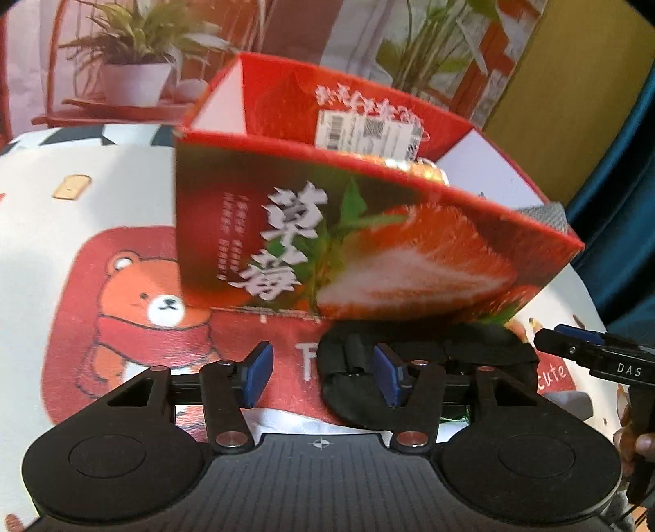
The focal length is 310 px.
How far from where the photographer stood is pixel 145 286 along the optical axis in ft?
0.649

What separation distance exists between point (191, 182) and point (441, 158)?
343mm

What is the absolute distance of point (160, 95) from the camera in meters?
0.422

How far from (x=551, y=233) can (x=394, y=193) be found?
5.28 inches

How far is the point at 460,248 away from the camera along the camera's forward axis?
175 mm

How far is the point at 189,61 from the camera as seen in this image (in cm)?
38.9

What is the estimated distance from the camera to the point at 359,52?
0.434 metres

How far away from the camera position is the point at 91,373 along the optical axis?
145 millimetres

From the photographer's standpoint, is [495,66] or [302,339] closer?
[302,339]

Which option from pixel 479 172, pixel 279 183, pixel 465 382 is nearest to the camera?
pixel 465 382

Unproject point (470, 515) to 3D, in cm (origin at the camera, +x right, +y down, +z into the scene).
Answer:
(2.5, 4.1, 3.5)

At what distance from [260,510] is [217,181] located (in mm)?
124

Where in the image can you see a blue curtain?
[622, 204]

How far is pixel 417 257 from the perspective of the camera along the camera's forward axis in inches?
7.04

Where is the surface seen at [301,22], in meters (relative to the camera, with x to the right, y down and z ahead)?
(-0.033, -0.418, 0.376)

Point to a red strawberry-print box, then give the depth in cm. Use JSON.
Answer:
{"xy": [327, 228], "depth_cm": 15.5}

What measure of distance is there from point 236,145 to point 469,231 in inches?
5.32

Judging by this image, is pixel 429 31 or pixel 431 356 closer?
pixel 431 356

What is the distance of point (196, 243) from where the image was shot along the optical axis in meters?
0.154
